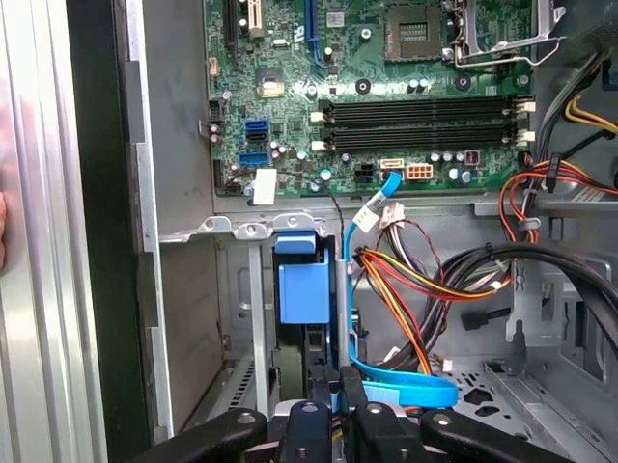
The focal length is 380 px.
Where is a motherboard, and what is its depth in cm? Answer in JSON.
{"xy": [338, 92], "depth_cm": 29.4}
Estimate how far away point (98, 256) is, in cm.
15.3
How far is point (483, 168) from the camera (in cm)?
29.3
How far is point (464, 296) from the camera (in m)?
0.243
